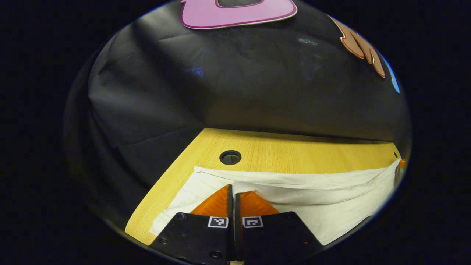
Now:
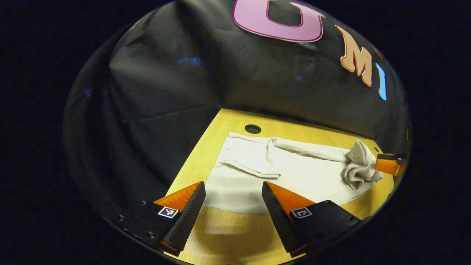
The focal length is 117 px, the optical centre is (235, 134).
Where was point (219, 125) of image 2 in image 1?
[191, 153]
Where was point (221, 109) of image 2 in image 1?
[203, 130]
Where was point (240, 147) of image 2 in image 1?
[202, 187]
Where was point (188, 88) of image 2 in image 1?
[161, 111]
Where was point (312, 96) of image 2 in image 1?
[315, 100]
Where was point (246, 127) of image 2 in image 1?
[223, 155]
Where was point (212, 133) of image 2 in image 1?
[179, 165]
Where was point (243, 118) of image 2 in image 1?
[224, 141]
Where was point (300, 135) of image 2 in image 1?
[298, 161]
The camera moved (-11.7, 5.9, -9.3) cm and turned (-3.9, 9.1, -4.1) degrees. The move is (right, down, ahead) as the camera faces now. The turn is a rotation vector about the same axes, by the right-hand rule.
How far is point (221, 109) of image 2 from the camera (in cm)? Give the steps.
In image 1: (203, 130)
Lens distortion: small
Corrected for the turn = (203, 130) rotated by (3.9, -9.1, 4.1) degrees = (182, 118)
Shift in x = 182 − 221 = -39 px
Pixels from centre = 182 − 235 = -53 px
Depth = (focal length × move right − pixels from centre × move ahead) / shift = (117 × (-11.7) − (-53) × (-9.3)) / (-39) = (-1368.9 − 492.9) / (-39) = -1861.8 / (-39) = 47.7 cm
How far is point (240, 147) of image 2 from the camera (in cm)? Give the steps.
In image 1: (202, 187)
Lens distortion: too large to triangulate
Depth by eye ≈ 28.9 cm
